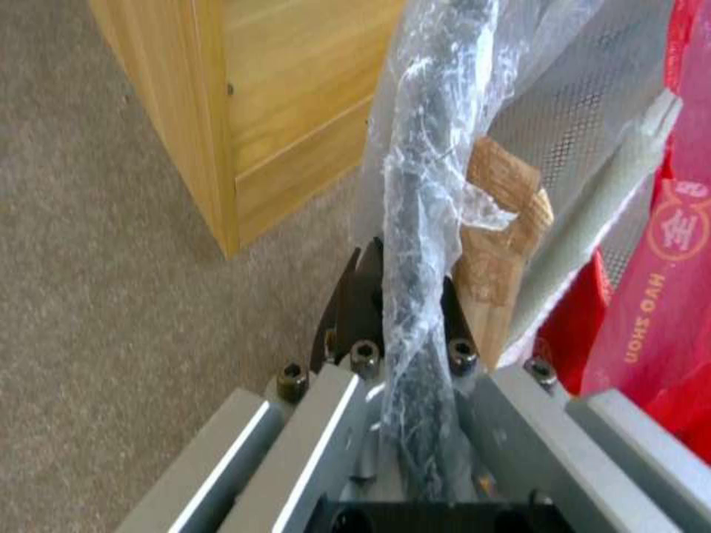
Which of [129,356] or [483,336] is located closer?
[483,336]

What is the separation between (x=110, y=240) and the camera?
38.9cm

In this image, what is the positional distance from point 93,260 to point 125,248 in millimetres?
31

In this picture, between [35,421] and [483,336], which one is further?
[35,421]

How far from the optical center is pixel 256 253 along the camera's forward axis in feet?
1.382

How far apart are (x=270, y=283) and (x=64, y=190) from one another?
238mm

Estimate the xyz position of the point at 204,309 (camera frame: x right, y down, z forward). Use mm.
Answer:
(-163, 33, 390)

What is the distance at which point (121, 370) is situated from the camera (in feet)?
1.154

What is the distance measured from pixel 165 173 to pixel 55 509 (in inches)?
10.63

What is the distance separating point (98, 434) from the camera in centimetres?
33.2

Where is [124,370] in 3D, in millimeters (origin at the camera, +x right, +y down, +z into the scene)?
(-228, 75, 352)

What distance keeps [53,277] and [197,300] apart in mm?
141

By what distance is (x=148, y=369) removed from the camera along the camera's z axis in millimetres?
359

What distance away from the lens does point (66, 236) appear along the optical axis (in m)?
0.379

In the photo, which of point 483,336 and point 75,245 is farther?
point 75,245

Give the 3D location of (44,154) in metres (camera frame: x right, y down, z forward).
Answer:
(-0.347, -0.096, 0.397)

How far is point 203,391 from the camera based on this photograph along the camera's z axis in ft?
1.186

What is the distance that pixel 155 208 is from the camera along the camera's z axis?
411 millimetres

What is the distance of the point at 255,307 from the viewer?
40.4 cm

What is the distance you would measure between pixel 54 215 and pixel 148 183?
0.095 meters

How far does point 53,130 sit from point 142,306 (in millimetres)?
196
